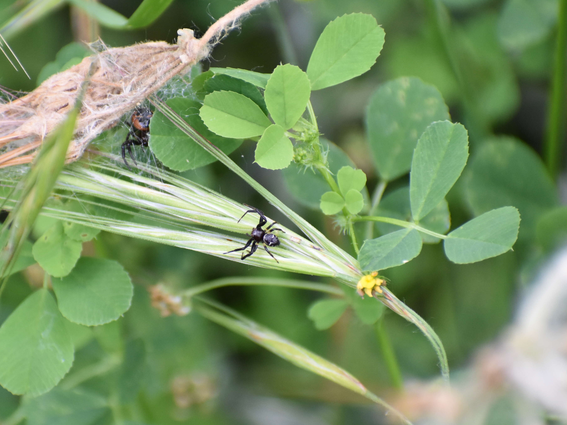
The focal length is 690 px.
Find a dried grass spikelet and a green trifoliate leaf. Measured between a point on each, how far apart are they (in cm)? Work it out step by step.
Dried grass spikelet: at (31, 121), depth ≈ 8.9 cm
Green trifoliate leaf: at (32, 347), depth ≈ 10.0 cm
Difference across the image ≈ 3.2 cm
Depth difference = 10.0 − 8.9 = 1.1 cm
Total distance = √(difference across the image² + depth difference²) = √(3.2² + 1.1²) = 3.4 cm
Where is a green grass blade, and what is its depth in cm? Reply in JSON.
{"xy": [285, 350], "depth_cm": 10.2}
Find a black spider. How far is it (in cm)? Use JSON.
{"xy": [137, 131], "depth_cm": 9.5}
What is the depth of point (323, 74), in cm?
9.2
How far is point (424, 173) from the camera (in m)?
0.092
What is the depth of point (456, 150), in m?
0.090
